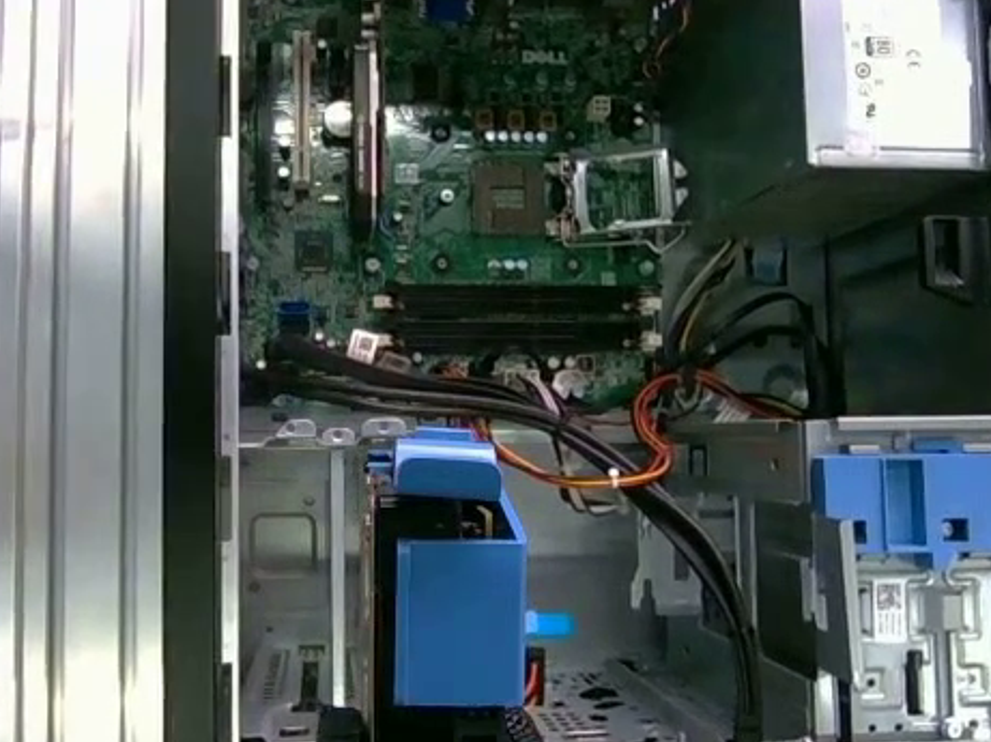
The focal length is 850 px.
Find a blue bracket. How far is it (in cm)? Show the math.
Location: (936, 506)
Opposite edges: (914, 452), (914, 562)
Span in pixels = 562 - 452 = 110 px
Actual span ≈ 4.3 cm
Distance from the camera = focal length · actual span / span in pixels = 850 · 4.3 / 110 = 33.2 cm
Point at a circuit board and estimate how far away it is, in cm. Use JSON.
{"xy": [506, 87], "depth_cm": 48.8}
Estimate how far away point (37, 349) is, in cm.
48.0
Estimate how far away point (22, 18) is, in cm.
49.0
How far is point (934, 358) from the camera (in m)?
0.400
